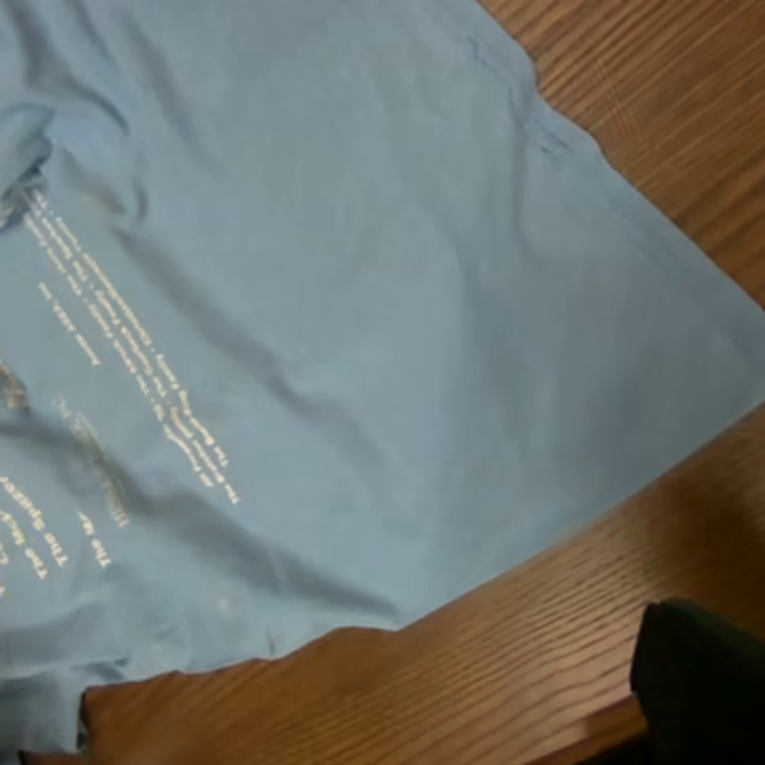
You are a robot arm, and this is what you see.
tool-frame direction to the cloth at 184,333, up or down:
down
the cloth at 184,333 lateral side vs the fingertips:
left
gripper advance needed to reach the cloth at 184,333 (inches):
11
